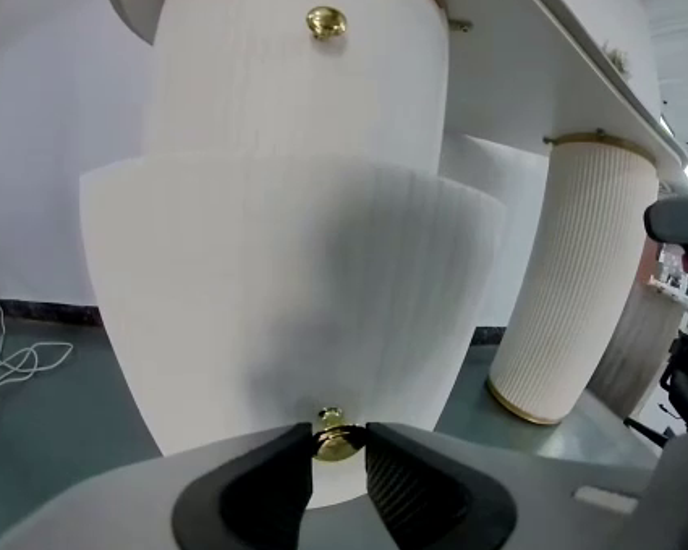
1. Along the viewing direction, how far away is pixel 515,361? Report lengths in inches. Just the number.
22.2
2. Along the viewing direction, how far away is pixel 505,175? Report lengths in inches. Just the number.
29.2
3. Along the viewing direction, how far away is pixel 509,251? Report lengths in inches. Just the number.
32.5
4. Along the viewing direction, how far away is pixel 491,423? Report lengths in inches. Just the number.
20.4
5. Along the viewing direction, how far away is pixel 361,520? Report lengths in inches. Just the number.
12.0
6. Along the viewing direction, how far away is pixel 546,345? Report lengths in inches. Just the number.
19.4
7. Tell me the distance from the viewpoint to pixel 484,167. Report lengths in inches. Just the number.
28.8
